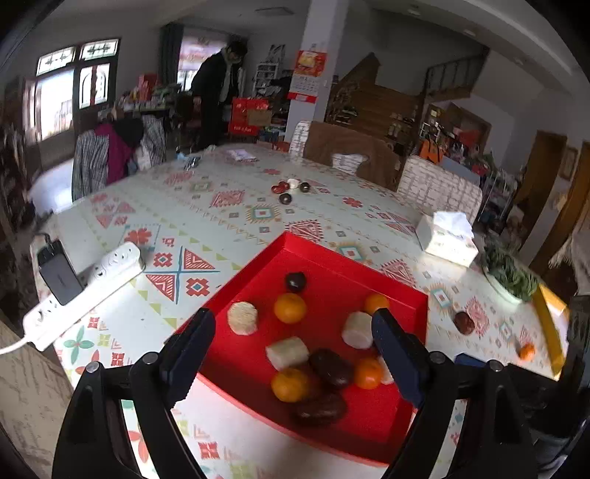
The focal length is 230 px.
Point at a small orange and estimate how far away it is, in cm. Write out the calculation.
Pixel: (290, 306)
Edge pixels: (276, 300), (303, 316)
Span in the image = √((303 − 276)² + (316 − 300)²) = 31 px
Actual span ≈ 3.5 cm
Depth = focal length × actual span / span in the image = 230 × 3.5 / 31 = 26.0 cm
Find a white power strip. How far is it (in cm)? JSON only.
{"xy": [113, 272], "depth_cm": 22.7}
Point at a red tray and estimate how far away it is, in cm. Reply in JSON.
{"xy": [236, 368], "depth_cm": 19.9}
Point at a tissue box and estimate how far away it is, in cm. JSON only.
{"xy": [437, 241], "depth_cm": 40.4}
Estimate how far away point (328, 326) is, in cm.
25.9
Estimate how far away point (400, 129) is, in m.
2.86
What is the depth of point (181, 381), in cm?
7.1
